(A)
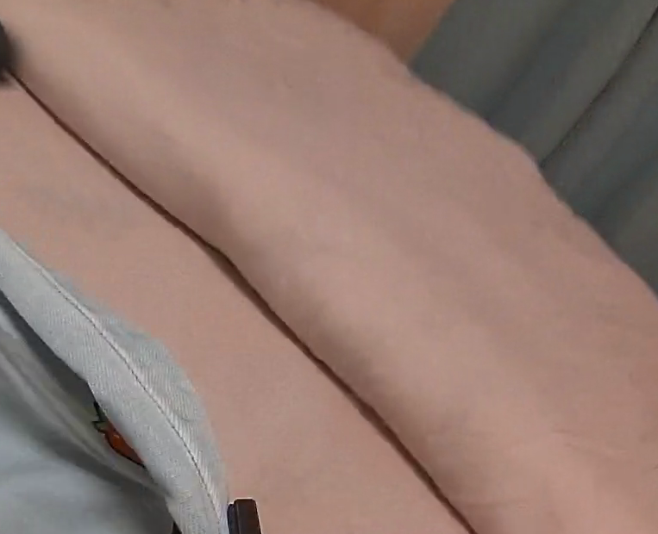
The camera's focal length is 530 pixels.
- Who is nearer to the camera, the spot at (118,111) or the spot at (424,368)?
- The spot at (424,368)
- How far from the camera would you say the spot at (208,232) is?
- Approximately 42.5 cm
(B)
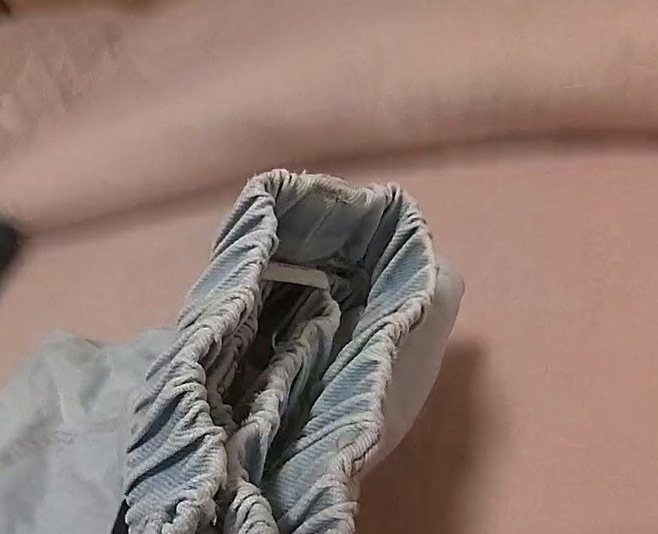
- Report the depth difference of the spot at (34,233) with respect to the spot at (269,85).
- Approximately 12.0 cm
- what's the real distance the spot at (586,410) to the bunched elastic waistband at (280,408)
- Approximately 12.2 cm
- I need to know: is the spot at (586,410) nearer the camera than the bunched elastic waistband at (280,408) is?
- No
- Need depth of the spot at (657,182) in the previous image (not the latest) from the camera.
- Approximately 106.6 cm
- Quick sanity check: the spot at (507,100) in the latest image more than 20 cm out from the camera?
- Yes
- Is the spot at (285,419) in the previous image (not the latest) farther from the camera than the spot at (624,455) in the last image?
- Yes
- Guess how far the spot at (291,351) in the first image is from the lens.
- Approximately 40.7 cm
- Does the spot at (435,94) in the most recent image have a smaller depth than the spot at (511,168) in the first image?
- Yes
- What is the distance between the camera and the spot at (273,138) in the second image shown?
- Approximately 37.3 cm
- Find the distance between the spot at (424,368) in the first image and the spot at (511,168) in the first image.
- Approximately 77.4 cm
